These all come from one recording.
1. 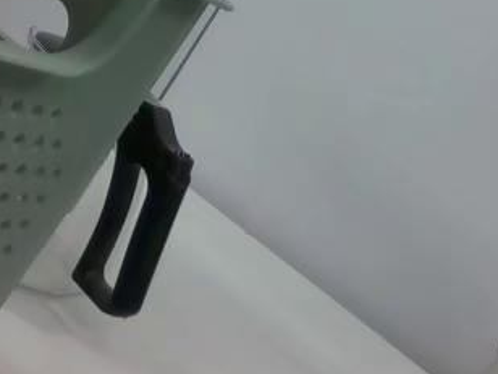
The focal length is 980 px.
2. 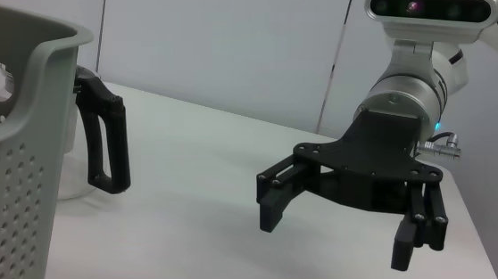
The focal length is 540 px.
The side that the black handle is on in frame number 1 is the left.
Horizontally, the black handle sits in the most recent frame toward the left.
